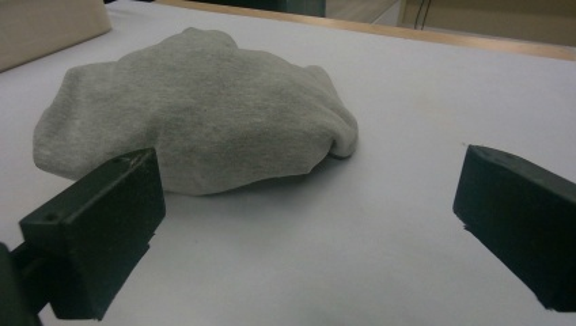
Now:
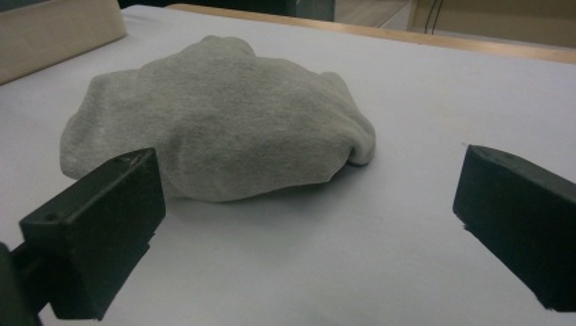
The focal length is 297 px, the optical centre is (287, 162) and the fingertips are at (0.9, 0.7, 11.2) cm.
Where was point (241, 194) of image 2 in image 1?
[221, 187]
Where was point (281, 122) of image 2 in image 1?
[260, 114]
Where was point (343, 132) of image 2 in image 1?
[323, 124]
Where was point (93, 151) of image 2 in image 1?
[67, 143]
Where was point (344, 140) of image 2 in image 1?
[324, 132]
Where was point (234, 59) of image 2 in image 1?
[212, 50]
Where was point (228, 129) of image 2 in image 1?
[206, 121]
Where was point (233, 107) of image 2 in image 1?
[210, 99]
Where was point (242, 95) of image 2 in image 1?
[220, 87]
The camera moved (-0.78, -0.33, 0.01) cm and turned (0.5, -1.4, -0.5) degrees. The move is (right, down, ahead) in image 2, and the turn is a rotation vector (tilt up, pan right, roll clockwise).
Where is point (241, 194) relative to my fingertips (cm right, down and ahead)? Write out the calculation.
In image 1: (221, 187)
Lens distortion: small
Corrected for the turn = (221, 187) rotated by (-0.5, 1.4, 0.5) degrees = (228, 189)
Parallax in x = 228 - 241 = -13 px
Pixels from centre = 228 - 287 = -59 px
Depth = (focal length * move right - pixels from centre * move ahead) / parallax = (297 * (-0.78) - (-59) * 0.01) / (-13) = (-231.66 - (-0.59)) / (-13) = -231.07 / (-13) = 17.8 cm
Right of the camera = (x - centre x) * depth / focal length = (241 - 287) * 17.8 / 297 = -2.8 cm
Down from the camera = (y - centre y) * depth / focal length = (194 - 162) * 17.8 / 297 = 1.9 cm
From the fingertips = (right, down, depth) - fingertips = (-2.8, 1.9, 17.8) - (0.9, 0.7, 11.2) = (-3.7, 1.2, 6.6) cm
Between the fingers? no
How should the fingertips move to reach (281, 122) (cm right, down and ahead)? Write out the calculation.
In image 1: (260, 114)
Lens distortion: small, but the point shifts too little to triangulate reliably
Estimated depth ≈ 16.1 cm
Right of the camera = (x - centre x) * depth / focal length = (281 - 287) * 16.1 / 297 = -0.3 cm
Down from the camera = (y - centre y) * depth / focal length = (122 - 162) * 16.1 / 297 = -2.2 cm
From the fingertips = (right, down, depth) - fingertips = (-0.3, -2.2, 16.1) - (0.9, 0.7, 11.2) = (-1.2, -2.9, 4.9) cm
Between the fingers? no
